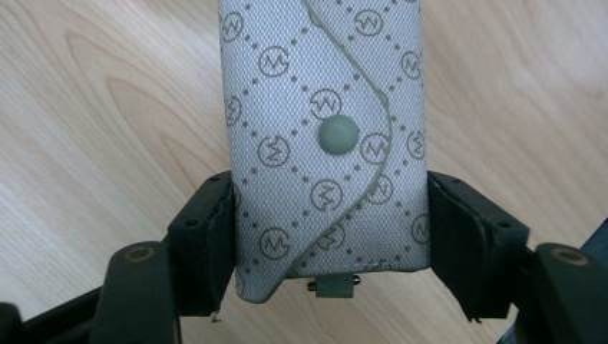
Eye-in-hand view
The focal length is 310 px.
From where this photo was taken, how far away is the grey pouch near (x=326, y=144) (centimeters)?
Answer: 8.2
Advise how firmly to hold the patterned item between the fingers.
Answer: Gently, without crushing it
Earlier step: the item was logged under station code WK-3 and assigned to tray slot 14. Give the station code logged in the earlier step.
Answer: WK-3
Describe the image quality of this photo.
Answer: The image is slightly soft and grainy, but the main object is clear.
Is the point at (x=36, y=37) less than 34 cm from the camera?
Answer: Yes.
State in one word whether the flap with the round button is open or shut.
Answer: Shut
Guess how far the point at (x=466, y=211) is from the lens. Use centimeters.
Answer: 7.4
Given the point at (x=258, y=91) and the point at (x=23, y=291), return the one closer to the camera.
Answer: point at (x=258, y=91)
